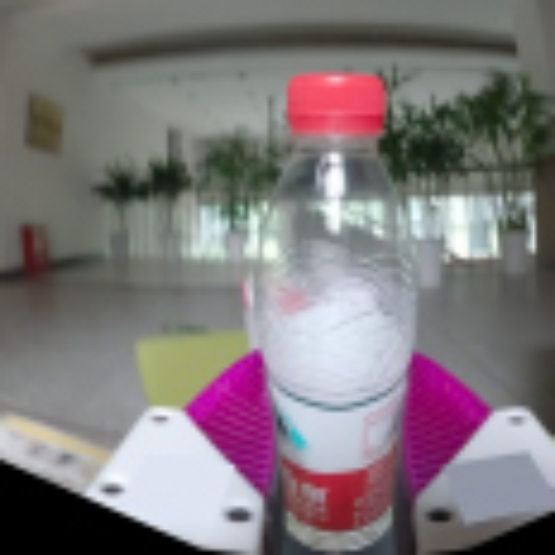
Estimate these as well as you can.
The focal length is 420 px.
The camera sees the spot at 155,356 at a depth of 1.0 m.
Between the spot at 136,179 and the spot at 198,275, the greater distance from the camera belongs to the spot at 136,179.
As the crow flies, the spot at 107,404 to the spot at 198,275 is 3.3 m.
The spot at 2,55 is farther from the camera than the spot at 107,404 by 2.0 m.
